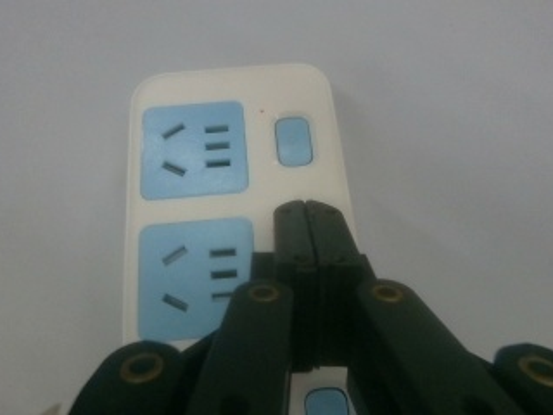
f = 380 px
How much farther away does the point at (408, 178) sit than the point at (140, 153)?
The point at (408, 178) sits 3.0 cm further back.

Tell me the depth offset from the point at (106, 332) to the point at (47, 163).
Around 2.1 cm deeper.

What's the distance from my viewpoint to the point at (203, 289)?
10.8 cm from the camera.

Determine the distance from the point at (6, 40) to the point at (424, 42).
~19.4 cm

